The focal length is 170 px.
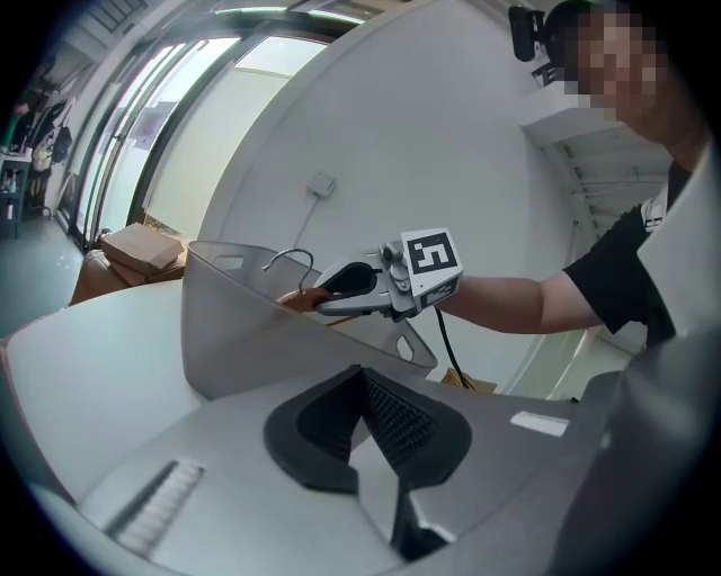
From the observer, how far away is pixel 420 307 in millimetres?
217

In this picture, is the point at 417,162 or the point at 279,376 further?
the point at 417,162

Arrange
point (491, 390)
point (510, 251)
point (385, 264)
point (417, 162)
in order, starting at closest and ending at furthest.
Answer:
point (385, 264)
point (417, 162)
point (510, 251)
point (491, 390)

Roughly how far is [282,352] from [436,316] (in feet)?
2.50

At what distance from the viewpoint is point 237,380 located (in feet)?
0.59

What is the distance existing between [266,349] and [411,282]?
0.18 m

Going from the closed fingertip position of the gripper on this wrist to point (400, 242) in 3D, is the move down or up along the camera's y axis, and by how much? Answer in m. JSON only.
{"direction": "up", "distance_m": 0.114}

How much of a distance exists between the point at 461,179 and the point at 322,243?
712mm

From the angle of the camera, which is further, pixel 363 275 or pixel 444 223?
pixel 444 223

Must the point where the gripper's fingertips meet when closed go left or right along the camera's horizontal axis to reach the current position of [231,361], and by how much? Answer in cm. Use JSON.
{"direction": "left", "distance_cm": 17.4}

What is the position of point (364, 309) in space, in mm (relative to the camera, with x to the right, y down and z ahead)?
(4, 32, 221)

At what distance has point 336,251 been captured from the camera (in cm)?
65.4

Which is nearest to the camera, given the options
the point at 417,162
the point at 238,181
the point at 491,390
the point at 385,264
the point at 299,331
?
the point at 299,331

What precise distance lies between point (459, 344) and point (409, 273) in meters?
0.89

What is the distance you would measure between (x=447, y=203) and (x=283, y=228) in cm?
71.2

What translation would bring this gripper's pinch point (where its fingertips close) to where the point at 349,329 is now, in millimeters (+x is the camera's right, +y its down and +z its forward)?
(-35, 44, 267)

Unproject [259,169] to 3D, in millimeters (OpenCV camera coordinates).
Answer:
(-390, -449, 517)

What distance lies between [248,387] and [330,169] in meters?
0.71

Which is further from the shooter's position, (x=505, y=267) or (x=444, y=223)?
(x=505, y=267)

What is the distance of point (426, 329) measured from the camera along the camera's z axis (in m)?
0.78

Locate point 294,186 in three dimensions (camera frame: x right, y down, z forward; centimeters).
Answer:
(-25.4, -38.0, 56.6)

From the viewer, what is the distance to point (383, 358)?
16.6 cm

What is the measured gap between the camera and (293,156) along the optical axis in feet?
1.75

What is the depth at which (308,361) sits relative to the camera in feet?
0.55

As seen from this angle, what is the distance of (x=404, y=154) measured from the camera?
1.984 feet

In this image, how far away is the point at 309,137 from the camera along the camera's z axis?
0.53 m

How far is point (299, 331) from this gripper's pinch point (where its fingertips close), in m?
0.09
